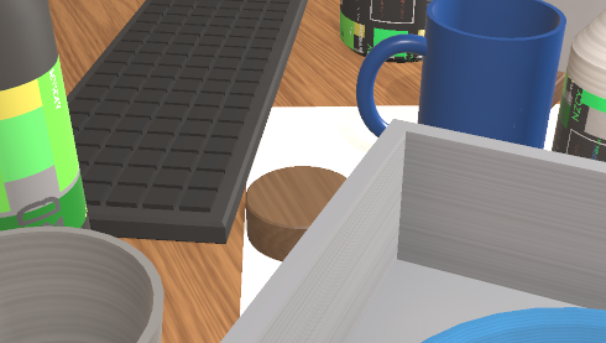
In this picture, how far from the camera is pixel 454,277 (mm)? No need to be exact.
Answer:
387 mm
Give me the depth of pixel 118,112. Give it in mm. No need to be exact.
Answer:
511 mm
Between pixel 40,253 and pixel 246,229, which is further from where the shot was taken?
Answer:
pixel 246,229
